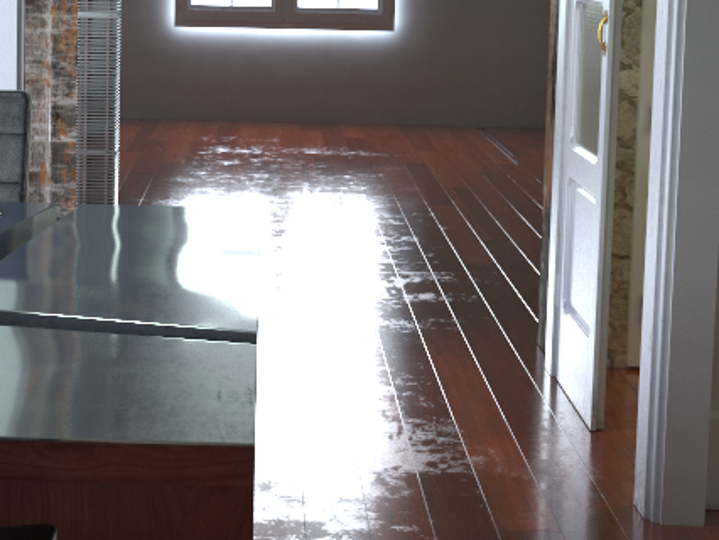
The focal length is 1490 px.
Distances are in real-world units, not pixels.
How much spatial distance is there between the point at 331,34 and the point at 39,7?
21.9 ft

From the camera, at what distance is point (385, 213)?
24.1 feet

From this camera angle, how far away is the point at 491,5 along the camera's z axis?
1076cm

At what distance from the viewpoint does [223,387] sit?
2198 millimetres

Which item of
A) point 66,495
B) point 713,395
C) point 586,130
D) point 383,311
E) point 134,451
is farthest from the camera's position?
point 383,311

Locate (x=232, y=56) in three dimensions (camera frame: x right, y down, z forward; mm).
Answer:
(-919, -1541, 10726)

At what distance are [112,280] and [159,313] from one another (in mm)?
256

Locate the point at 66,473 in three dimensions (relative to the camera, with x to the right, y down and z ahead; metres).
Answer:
(-0.38, 0.26, 1.96)

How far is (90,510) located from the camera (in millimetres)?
2462

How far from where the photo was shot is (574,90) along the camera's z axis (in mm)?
4444

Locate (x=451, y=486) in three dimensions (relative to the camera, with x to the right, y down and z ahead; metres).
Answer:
(0.22, 0.52, 3.75)

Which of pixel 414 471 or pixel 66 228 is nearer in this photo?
pixel 66 228

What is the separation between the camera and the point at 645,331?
11.7 ft

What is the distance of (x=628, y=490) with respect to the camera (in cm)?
379

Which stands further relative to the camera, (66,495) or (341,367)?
(341,367)

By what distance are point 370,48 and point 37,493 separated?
28.1ft

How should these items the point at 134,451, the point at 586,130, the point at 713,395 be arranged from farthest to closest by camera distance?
the point at 586,130 → the point at 713,395 → the point at 134,451

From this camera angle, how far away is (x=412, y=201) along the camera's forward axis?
25.2 feet

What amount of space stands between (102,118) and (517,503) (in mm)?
1582

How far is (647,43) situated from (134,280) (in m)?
2.31

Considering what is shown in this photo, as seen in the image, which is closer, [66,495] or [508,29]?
[66,495]

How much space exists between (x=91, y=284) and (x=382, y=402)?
5.65 feet

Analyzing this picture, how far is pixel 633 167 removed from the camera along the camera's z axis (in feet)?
15.5
